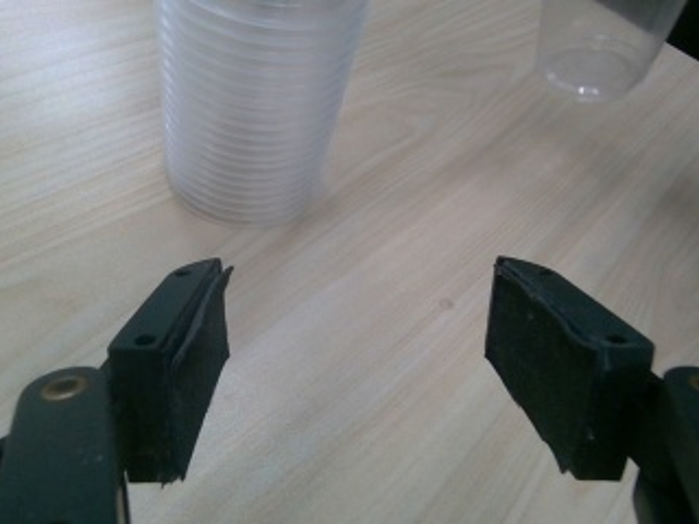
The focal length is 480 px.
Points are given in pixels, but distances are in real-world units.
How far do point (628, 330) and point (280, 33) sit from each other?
0.117 m

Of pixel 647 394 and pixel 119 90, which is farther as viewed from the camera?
pixel 119 90

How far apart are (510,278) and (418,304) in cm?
11.2

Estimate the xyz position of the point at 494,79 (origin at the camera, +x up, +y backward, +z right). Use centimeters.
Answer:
(12.4, -33.1, 9.8)

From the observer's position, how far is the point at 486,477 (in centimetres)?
17.1

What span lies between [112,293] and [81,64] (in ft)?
0.465

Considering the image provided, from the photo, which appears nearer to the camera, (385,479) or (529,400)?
(529,400)

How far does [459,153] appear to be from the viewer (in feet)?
0.897

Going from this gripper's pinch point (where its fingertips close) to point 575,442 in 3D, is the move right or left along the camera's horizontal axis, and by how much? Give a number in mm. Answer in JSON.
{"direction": "right", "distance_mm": 34}

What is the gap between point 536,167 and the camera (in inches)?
11.22

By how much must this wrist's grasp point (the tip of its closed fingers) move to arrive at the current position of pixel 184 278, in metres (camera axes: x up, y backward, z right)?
(0.004, 0.025, -0.032)

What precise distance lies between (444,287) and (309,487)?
10.4 centimetres

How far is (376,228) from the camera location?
224mm

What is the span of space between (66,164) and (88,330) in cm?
8.3

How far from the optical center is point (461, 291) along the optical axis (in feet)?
0.709

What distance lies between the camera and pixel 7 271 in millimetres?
164

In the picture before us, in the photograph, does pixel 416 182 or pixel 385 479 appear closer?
pixel 385 479

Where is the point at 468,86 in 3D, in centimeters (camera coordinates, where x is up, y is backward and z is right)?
(11.6, -31.8, 7.8)

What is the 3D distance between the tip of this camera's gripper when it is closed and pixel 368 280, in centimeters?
9.2

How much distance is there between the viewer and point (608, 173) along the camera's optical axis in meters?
0.301

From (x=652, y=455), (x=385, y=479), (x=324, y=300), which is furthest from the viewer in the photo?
(x=324, y=300)

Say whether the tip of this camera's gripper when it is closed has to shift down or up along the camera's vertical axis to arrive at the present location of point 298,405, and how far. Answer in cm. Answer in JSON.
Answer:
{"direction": "down", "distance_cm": 4.3}

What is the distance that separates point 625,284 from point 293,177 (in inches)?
6.93

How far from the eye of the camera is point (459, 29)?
361 mm

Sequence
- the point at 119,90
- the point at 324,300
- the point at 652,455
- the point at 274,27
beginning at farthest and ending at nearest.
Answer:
the point at 119,90 → the point at 324,300 → the point at 274,27 → the point at 652,455

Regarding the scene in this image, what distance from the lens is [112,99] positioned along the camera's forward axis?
22.7cm

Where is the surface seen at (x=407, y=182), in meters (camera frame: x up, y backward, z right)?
(0.041, -0.248, 0.029)
